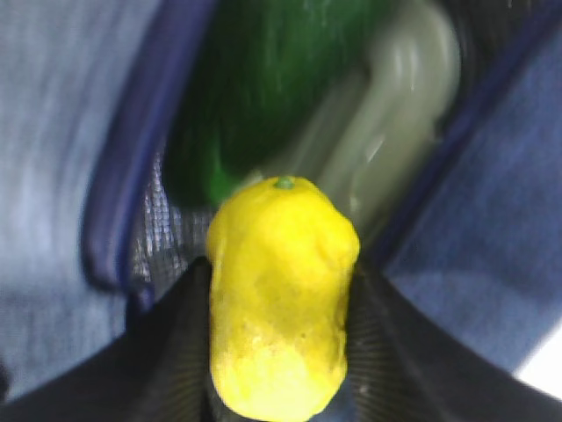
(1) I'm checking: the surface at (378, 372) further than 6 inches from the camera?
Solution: nope
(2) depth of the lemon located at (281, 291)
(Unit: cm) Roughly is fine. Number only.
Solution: 10
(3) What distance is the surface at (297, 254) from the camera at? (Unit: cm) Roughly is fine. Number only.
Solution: 10
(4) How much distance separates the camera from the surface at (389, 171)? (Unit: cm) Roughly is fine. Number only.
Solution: 15
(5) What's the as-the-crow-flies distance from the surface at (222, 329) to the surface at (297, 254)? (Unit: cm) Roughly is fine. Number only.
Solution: 3
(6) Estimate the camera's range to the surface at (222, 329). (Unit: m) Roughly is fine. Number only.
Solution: 0.11
